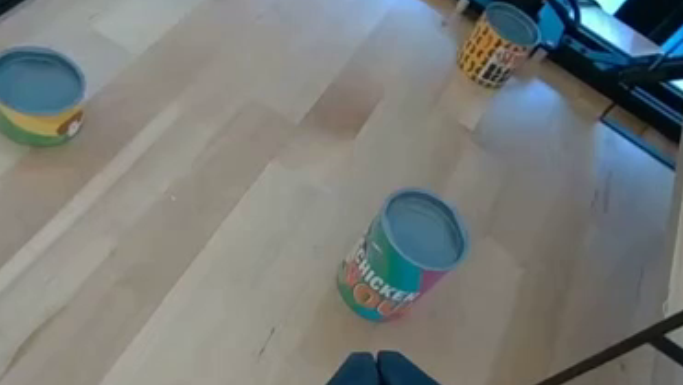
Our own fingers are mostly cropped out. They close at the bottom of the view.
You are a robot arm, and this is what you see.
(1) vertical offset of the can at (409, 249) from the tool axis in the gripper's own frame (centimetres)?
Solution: 6.3 down
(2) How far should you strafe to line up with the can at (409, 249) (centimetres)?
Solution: 5.1 to the right
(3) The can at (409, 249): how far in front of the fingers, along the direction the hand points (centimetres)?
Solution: 27.8
